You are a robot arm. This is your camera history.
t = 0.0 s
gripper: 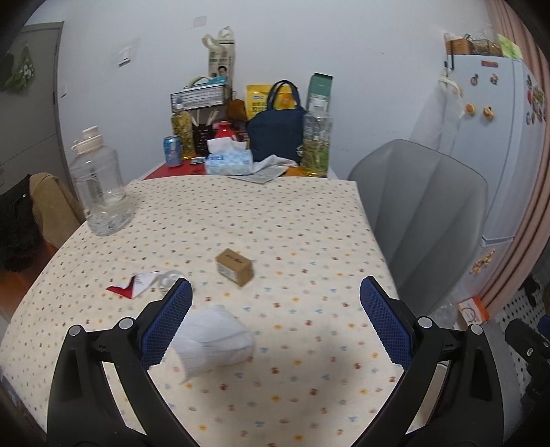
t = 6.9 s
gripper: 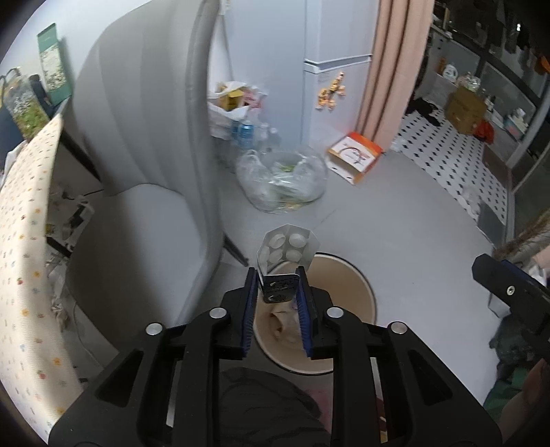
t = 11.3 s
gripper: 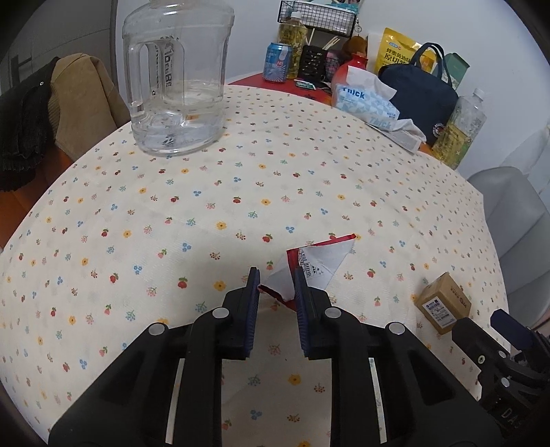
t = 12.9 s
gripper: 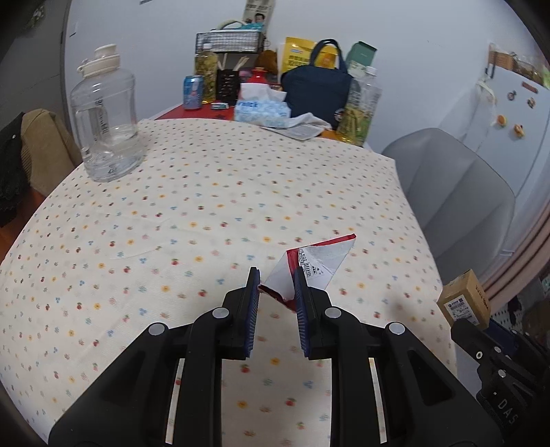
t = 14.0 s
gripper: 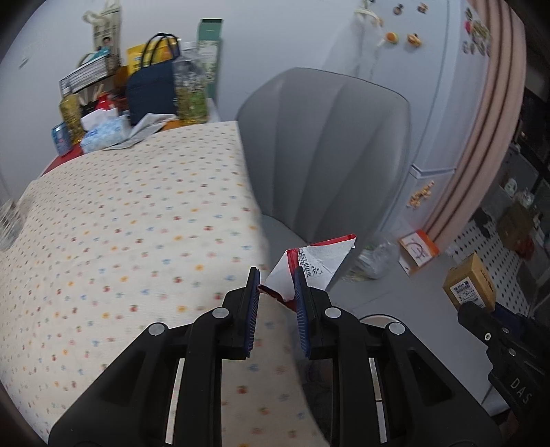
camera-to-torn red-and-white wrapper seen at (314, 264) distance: 5.5 inches
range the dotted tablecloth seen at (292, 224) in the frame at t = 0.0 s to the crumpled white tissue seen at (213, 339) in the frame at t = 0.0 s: 10.8 inches
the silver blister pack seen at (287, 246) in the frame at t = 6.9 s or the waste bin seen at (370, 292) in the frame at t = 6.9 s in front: the silver blister pack
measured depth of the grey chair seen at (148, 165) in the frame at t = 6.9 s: 17.8 inches
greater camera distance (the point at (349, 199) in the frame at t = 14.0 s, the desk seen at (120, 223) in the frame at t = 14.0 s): the point at (349, 199) in the frame at t = 14.0 s
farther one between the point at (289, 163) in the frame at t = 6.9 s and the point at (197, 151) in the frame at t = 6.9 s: the point at (289, 163) in the frame at t = 6.9 s
